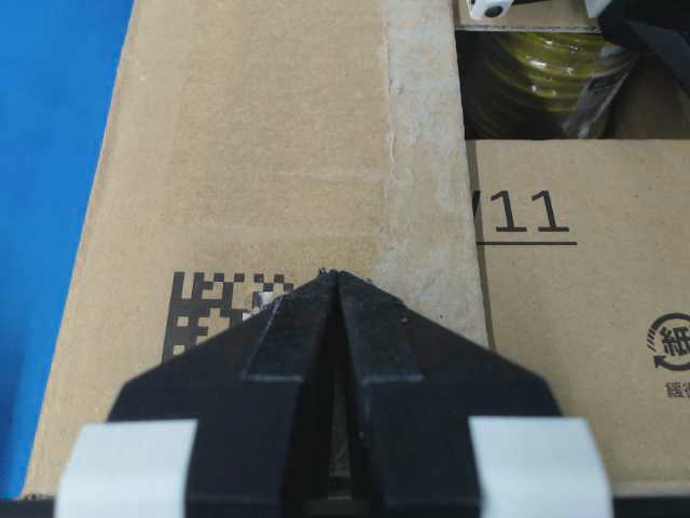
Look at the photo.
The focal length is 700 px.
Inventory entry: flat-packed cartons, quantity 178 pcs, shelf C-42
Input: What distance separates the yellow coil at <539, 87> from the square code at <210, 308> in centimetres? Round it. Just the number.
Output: 12
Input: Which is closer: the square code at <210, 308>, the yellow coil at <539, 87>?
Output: square code
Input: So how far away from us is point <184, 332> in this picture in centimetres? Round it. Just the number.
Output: 13
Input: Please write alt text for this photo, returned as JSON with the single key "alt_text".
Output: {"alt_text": "A dark gripper above brown cardboard with a strip of tape and a printed square code, beside a bright blue surface"}
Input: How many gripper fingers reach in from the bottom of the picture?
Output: Two
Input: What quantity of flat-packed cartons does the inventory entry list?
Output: 178 pcs
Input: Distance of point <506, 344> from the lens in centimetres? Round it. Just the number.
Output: 14
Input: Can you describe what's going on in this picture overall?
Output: A dark two-fingered gripper with pale patches on its fingers is held over brown cardboard, which has a strip of worn tape and a printed black square code. Something yellow and coiled shows through a gap at the upper right, and a bright blue surface runs along the left side.
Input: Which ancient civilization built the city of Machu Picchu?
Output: The Inca
